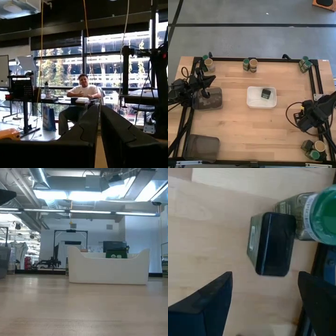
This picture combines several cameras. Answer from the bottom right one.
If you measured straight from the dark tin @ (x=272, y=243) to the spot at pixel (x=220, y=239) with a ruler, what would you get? 8.9 cm
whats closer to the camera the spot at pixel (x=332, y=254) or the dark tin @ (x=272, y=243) the dark tin @ (x=272, y=243)
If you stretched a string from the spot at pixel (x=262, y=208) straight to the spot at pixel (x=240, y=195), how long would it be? 3.2 cm
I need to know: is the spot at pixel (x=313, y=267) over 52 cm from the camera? no
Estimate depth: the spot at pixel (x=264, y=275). 14.3 cm
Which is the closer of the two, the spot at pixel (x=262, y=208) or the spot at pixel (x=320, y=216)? the spot at pixel (x=320, y=216)
